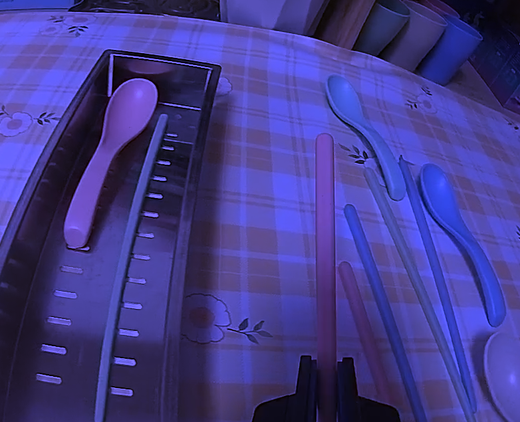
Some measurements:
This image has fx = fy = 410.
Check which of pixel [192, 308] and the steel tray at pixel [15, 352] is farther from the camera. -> pixel [192, 308]
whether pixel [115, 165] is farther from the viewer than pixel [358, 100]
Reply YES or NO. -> NO
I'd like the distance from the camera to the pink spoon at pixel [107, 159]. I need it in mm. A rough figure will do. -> about 248 millimeters
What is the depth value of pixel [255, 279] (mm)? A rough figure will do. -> about 240 millimeters
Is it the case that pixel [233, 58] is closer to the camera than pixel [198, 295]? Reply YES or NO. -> NO
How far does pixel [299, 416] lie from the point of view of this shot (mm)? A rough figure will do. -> about 82 millimeters
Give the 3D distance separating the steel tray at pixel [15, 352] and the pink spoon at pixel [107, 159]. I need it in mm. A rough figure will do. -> about 128 millimeters
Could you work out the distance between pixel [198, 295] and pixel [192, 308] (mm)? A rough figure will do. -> about 9 millimeters
